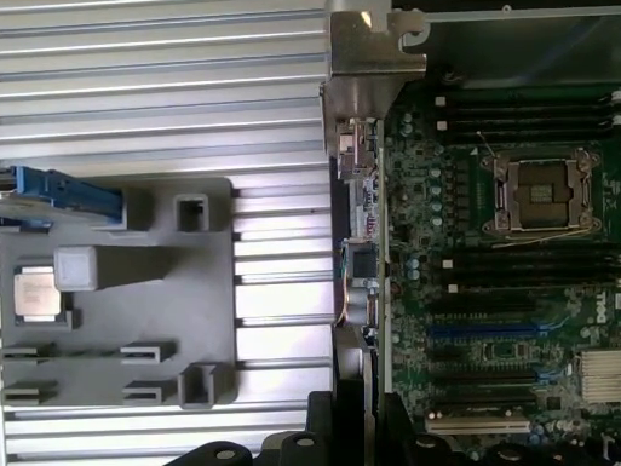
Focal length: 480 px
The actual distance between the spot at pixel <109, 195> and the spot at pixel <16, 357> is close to 178 mm.
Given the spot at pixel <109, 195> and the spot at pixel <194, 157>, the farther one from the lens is the spot at pixel <194, 157>.
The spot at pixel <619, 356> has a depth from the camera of 394 mm.
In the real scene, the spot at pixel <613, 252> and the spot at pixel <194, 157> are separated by 376 mm, point to point.
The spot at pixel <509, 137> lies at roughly 407 mm from the camera.
